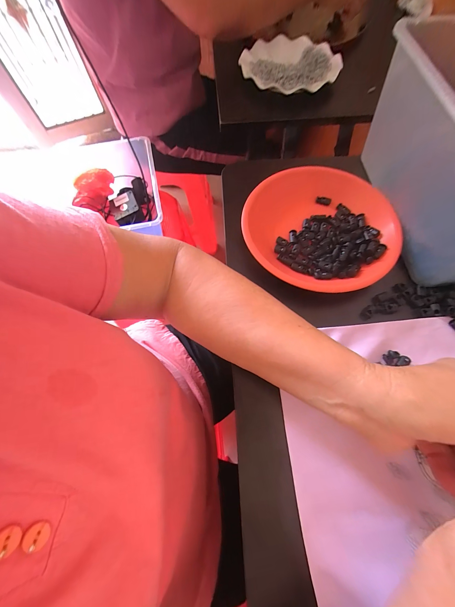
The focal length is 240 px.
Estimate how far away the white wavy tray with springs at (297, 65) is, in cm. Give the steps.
Edges: (238, 62), (342, 68)
Physical span ≈ 20.2 cm
Span in pixels = √((342 − 238)² + (68 − 62)²) = 104 px
Distance = focal length × physical span / span in pixels = 240 × 20.2 / 104 = 46.6 cm
